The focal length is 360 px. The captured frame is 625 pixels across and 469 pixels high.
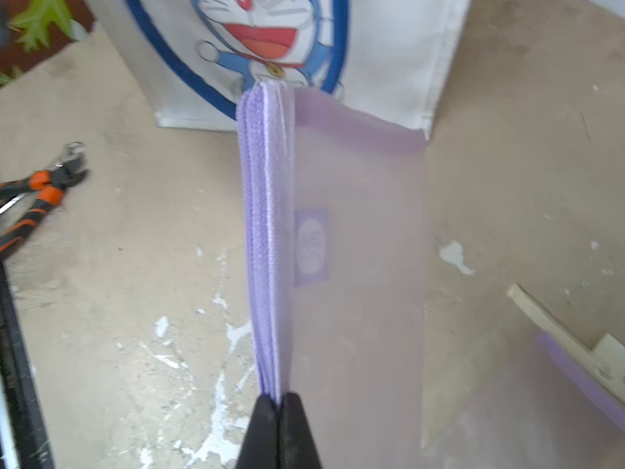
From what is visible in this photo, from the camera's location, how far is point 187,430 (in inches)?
11.75

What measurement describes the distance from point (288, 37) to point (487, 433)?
322mm

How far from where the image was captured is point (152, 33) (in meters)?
0.264

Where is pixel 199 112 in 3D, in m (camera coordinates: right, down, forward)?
(-0.132, -0.133, 0.399)

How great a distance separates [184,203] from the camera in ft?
1.246

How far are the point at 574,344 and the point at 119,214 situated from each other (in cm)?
43.3

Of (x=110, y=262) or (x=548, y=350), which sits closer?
(x=548, y=350)

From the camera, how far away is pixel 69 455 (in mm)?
297

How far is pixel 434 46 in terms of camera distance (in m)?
0.290

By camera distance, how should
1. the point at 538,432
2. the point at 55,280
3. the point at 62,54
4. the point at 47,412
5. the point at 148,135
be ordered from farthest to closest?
the point at 62,54 → the point at 148,135 → the point at 55,280 → the point at 47,412 → the point at 538,432

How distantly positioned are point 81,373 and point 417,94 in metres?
0.396

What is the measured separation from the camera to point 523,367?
0.301 meters

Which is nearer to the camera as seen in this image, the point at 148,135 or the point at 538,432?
the point at 538,432

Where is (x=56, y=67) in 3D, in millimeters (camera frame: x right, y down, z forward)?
(-384, -233, 485)

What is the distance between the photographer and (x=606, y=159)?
36.1cm

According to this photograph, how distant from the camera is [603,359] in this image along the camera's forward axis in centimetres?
30.0

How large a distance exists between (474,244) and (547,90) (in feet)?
0.610

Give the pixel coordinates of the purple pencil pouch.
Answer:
(357, 253)
